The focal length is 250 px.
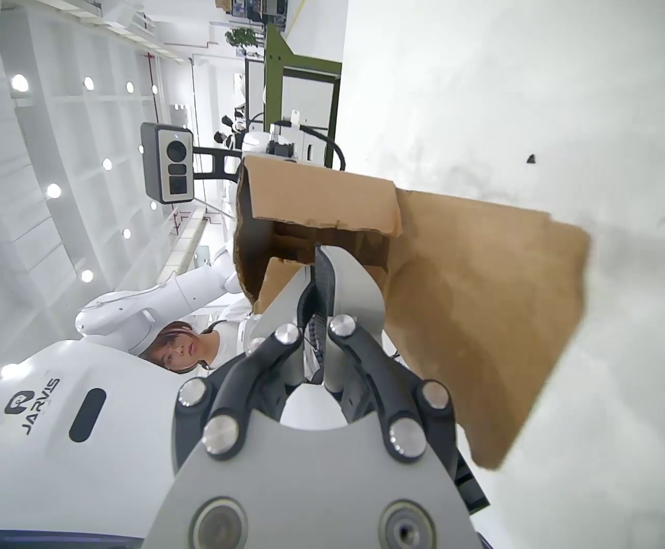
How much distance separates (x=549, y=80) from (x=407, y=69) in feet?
0.682

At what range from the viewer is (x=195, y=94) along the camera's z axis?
16.001 feet

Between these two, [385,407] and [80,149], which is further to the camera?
[80,149]

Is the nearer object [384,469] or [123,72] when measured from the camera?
[384,469]

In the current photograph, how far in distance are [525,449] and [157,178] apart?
0.395 meters

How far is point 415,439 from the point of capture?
5.4 cm

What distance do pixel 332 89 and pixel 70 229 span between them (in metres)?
4.881

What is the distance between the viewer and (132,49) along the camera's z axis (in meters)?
4.330

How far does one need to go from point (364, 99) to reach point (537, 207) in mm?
378

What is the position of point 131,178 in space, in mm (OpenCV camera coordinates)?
(-3973, -1690, 4692)

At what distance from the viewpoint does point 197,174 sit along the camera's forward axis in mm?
247

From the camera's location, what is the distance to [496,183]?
0.211m

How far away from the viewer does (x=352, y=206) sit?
0.419ft

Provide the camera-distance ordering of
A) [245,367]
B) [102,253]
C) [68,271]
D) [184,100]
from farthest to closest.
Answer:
[184,100] > [102,253] > [68,271] > [245,367]

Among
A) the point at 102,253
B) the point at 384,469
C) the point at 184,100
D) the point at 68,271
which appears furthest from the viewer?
the point at 184,100

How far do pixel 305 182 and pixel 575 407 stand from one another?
236mm

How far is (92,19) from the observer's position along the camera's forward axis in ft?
9.624

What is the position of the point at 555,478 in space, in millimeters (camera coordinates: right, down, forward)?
(176, 168, 165)

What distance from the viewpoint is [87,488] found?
0.235m

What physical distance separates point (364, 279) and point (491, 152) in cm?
20.4

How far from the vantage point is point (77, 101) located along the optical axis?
3.355m

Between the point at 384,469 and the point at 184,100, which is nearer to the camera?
the point at 384,469

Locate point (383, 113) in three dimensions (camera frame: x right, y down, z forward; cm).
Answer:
(8.6, -23.8, 38.4)
